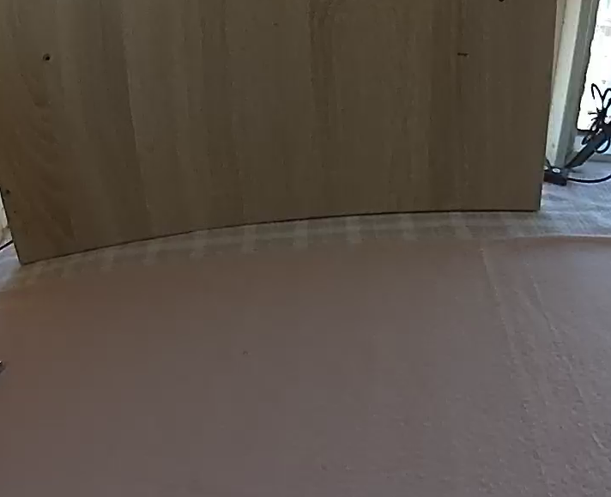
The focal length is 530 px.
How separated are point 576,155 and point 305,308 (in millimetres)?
377

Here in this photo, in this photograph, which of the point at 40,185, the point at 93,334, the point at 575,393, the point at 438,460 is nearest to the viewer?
the point at 438,460

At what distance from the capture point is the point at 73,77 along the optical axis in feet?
1.52

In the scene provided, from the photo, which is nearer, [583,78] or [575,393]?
[575,393]

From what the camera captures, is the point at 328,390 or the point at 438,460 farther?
the point at 328,390

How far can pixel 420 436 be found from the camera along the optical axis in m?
0.29

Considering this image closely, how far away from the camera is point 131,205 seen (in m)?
0.51

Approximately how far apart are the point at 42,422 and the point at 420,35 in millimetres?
424

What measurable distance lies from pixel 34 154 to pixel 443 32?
1.310 ft

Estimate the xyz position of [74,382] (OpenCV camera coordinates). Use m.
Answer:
(-0.181, 0.088, 0.371)

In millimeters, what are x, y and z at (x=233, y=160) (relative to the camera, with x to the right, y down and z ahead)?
(-68, -84, 489)

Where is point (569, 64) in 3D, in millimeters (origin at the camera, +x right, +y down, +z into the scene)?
(260, -214, 498)

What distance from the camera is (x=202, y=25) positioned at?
442mm

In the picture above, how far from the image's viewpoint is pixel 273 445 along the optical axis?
29.7cm

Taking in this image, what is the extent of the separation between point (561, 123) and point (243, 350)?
0.42 metres

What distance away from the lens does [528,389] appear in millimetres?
302

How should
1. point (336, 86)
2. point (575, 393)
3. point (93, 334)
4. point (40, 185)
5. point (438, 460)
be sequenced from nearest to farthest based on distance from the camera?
point (438, 460) → point (575, 393) → point (93, 334) → point (336, 86) → point (40, 185)

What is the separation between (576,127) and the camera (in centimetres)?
53.6

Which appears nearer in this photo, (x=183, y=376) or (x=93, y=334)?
(x=183, y=376)

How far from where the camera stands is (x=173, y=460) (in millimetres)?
299

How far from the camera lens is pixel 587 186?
528 millimetres

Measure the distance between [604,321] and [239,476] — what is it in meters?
0.28

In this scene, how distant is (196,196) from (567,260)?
1.120ft
